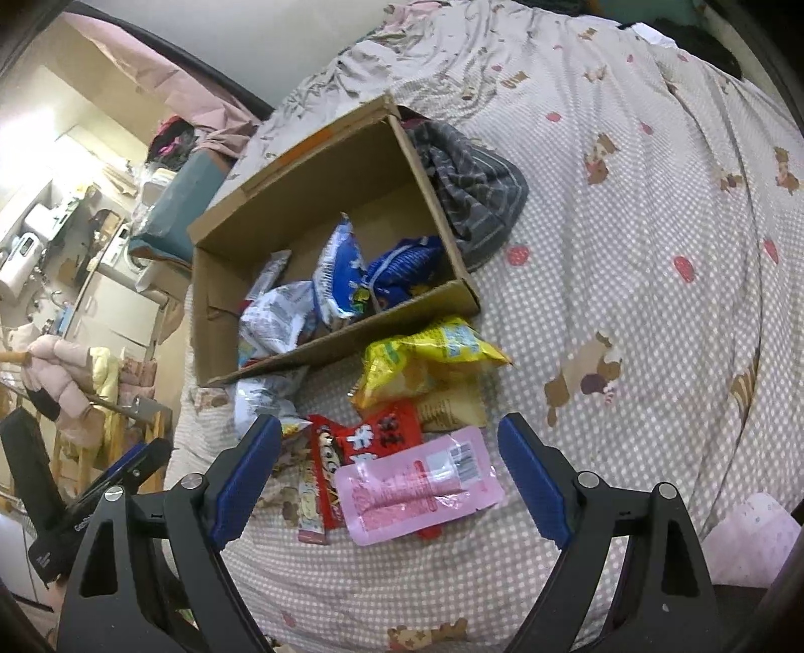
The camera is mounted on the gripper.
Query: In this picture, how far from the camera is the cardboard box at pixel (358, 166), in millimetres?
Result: It's 285 mm away.
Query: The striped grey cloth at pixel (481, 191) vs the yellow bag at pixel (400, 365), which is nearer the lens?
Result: Closer: the yellow bag
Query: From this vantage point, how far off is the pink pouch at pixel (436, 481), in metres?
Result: 0.188 m, roughly.
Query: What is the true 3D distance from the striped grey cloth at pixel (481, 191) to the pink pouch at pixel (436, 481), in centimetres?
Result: About 24.5 cm apart.
